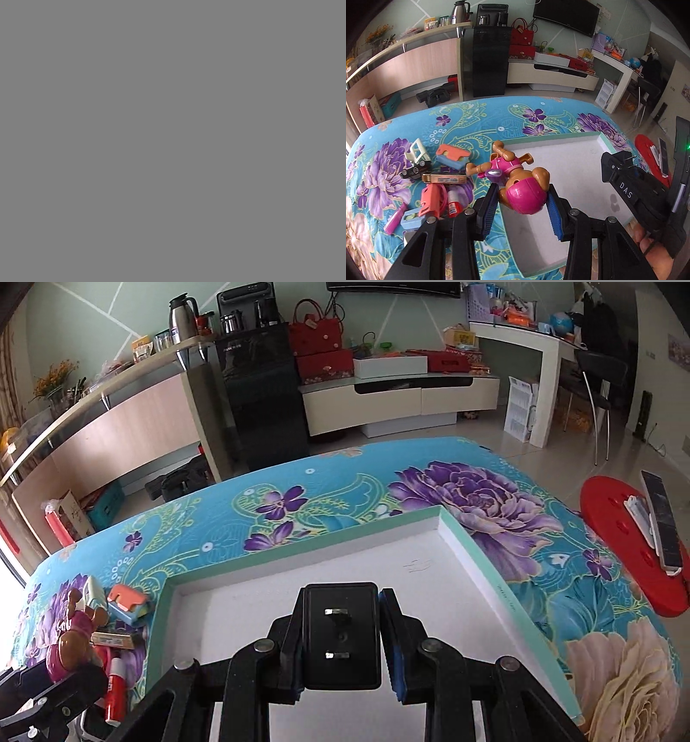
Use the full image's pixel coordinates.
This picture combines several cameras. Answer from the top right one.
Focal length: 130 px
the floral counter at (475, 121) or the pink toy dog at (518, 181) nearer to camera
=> I'd say the pink toy dog.
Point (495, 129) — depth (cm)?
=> About 30.5 centimeters.
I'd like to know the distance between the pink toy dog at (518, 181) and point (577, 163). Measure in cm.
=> That's roughly 21.1 centimeters.
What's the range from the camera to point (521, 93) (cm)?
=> 135.6 centimeters.
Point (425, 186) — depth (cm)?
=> I'd estimate 19.6 centimeters.
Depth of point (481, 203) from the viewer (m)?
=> That's 0.092 meters.
